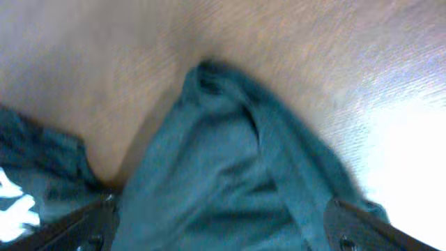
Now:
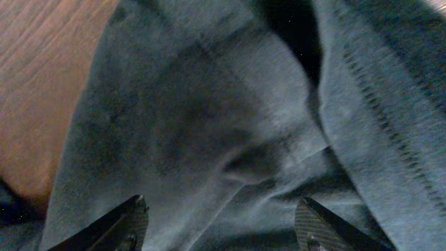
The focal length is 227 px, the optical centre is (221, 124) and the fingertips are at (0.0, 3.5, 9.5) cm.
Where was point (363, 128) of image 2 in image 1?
[281, 162]
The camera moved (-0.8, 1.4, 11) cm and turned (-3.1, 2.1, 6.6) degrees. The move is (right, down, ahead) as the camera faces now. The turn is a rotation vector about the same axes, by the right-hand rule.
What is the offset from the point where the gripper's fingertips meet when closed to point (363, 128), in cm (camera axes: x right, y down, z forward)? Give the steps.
Match in image 1: (281, 162)
Lens distortion: small
Corrected for the turn = (281, 162) rotated by (3.1, -2.1, -6.6) degrees = (275, 143)
Disparity in x = 275 - 363 = -88 px
Pixels from centre = 275 - 221 = 54 px
Depth = (focal length * move right - pixels from centre * move ahead) / disparity = (227 * (-0.8) - 54 * 11) / (-88) = (-181.6 - 594) / (-88) = -775.6 / (-88) = 8.8 cm
Right of the camera = (x - centre x) * depth / focal length = (363 - 221) * 8.8 / 227 = 5.5 cm
Down from the camera = (y - centre y) * depth / focal length = (128 - 124) * 8.8 / 227 = 0.2 cm
From the fingertips = (right, down, depth) - fingertips = (5.5, 0.2, 8.8) - (0.0, 3.5, 9.5) = (5.5, -3.3, -0.7) cm
Would the fingertips close on that exact spot? no
